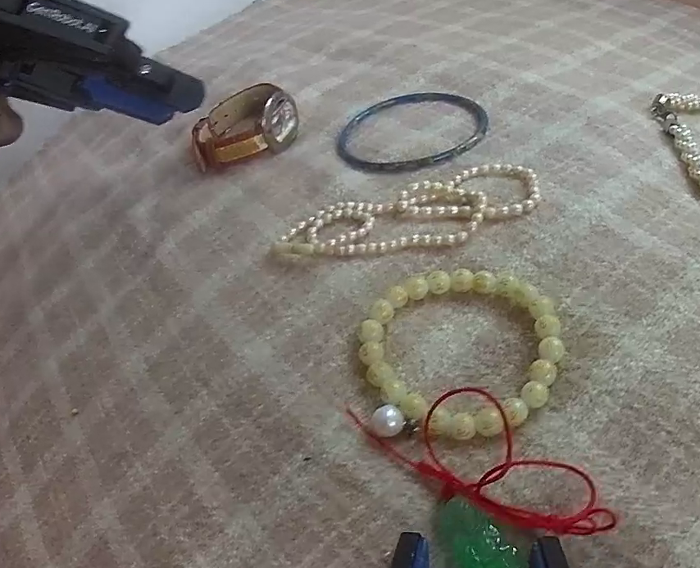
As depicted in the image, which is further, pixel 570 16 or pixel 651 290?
pixel 570 16

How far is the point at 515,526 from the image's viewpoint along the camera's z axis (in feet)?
0.354

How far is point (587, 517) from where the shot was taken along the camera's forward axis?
104 mm

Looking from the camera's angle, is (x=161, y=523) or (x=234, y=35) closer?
(x=161, y=523)

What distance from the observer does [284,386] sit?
156 mm

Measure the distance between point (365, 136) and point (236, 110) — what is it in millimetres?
96

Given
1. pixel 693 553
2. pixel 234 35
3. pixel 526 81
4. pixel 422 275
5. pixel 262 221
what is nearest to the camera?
pixel 693 553

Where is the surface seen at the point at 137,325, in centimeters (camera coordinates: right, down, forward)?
(-9.1, 1.2, 20.2)

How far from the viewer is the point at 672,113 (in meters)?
0.203

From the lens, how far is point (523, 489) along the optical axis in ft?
0.373

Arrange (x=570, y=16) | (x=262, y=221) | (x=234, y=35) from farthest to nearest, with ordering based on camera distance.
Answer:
1. (x=234, y=35)
2. (x=570, y=16)
3. (x=262, y=221)

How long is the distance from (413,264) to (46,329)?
0.624 feet

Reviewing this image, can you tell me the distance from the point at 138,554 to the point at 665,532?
0.155 m

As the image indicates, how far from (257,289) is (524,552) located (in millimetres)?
131

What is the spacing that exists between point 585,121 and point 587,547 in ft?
0.625

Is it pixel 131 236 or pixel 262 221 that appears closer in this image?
pixel 262 221

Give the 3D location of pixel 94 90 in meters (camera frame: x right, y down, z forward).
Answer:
(-0.135, -0.107, 0.225)

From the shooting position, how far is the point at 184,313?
0.642ft

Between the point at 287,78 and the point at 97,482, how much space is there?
26.2cm

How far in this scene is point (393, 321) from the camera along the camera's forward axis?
16.1 cm

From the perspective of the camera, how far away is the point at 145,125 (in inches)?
13.70

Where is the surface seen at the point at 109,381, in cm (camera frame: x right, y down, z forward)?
(-10.0, 3.3, 18.8)

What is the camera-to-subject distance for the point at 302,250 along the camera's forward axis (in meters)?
0.192
